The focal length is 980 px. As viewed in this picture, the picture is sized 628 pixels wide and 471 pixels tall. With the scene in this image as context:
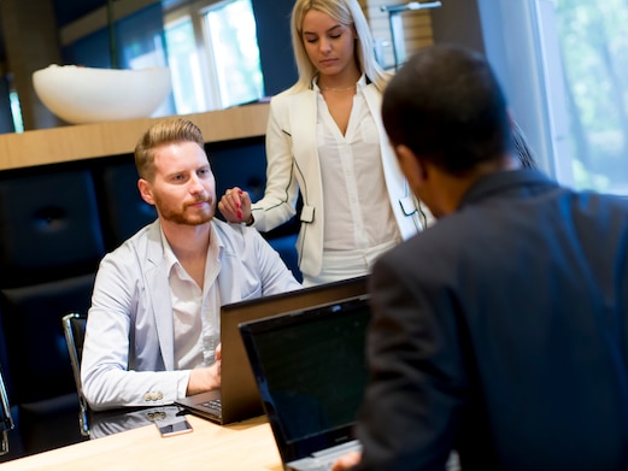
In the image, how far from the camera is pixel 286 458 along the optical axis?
5.09ft

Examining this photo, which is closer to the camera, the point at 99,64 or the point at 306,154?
the point at 306,154

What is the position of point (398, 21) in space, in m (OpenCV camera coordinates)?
(0.37, -0.95, 4.33)

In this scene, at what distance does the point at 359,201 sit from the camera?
2.93 metres

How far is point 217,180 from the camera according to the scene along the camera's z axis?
3.54 m

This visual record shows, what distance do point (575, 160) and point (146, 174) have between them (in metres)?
2.52

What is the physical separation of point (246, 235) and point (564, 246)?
1.77 meters

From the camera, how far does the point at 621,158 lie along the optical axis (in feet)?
13.9

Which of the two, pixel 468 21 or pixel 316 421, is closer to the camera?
pixel 316 421

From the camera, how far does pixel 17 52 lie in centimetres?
498

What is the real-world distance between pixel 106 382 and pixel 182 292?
1.32 ft

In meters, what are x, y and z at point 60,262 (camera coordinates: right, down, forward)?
(-0.86, 0.09, 3.31)

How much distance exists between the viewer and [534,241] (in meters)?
1.04

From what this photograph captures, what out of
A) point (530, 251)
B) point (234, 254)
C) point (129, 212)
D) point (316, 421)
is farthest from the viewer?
point (129, 212)

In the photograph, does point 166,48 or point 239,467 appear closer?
point 239,467

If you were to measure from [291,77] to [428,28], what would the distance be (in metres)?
0.78

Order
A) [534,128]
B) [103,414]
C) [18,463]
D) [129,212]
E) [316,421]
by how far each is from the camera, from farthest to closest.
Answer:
1. [534,128]
2. [129,212]
3. [103,414]
4. [18,463]
5. [316,421]

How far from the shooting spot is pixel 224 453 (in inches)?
68.5

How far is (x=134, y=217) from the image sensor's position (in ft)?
11.2

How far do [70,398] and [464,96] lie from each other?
8.41 feet

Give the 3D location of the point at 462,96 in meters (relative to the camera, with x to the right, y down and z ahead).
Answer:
(0.16, -0.15, 1.09)

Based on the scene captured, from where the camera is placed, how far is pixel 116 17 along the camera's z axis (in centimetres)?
547

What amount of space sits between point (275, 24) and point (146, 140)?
262cm
